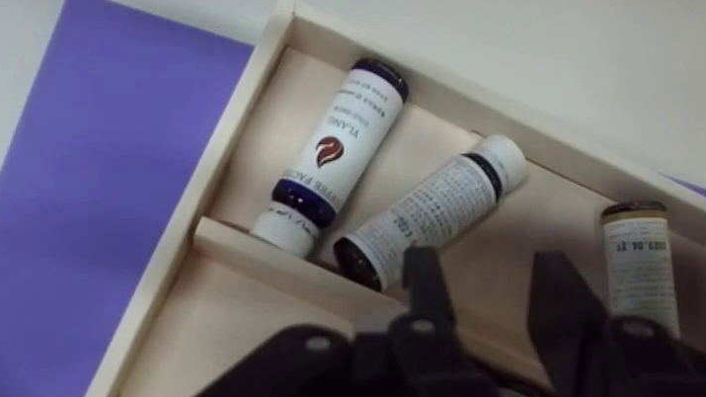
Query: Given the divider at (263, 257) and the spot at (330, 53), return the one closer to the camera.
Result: the divider at (263, 257)
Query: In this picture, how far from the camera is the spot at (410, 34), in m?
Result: approximately 0.304 m
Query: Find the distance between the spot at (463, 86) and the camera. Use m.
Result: approximately 0.273 m
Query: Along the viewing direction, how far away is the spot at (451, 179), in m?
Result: approximately 0.273 m
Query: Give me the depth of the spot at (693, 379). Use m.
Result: approximately 0.104 m
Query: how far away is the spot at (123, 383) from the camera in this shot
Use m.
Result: approximately 0.238 m
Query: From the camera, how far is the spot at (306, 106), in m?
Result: approximately 0.278 m
